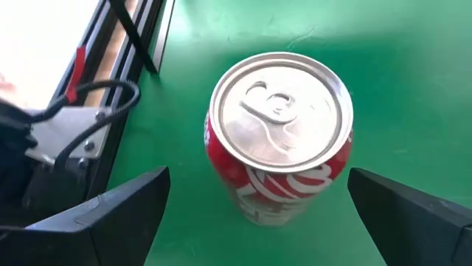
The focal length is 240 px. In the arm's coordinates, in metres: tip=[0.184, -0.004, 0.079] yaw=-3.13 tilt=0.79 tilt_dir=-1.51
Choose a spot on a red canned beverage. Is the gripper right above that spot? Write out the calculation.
Red canned beverage: at (279, 140)
Spot straight below the gripper: (260, 177)
Offset right in the image ~ 0.006 m
Offset up in the image ~ 0.006 m
Image right, in the arm's axes = (cos(yaw), sin(yaw)) = (cos(-3.13), sin(-3.13)) = (-1.000, -0.012)
Image up, in the arm's axes = (-sin(yaw), cos(yaw)) = (0.012, -1.000)
Move = offset right * image right + offset up * image up = 0.006 * (-1.000, -0.012) + 0.006 * (0.012, -1.000) = (-0.006, -0.006) m
Target = tip + move = (0.184, -0.004) + (-0.006, -0.006) = (0.178, -0.010) m
Distance to move = sqrt((-0.006)**2 + (-0.006)**2) = 0.008 m
Lined up (within 0.02 m)? 0.008 < 0.02, so yes
